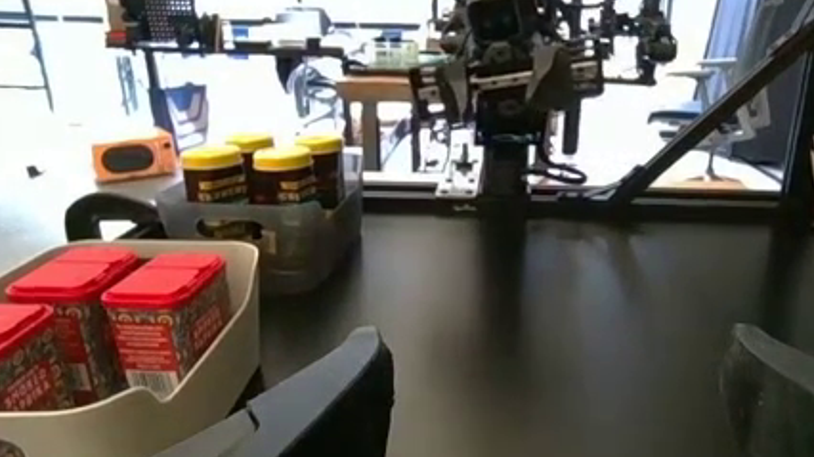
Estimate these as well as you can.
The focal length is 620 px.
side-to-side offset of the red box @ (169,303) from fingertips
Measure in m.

Left by 0.194 meters.

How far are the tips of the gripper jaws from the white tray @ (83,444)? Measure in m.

Approx. 0.247 meters.

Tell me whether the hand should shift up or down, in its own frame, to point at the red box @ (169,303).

Down.

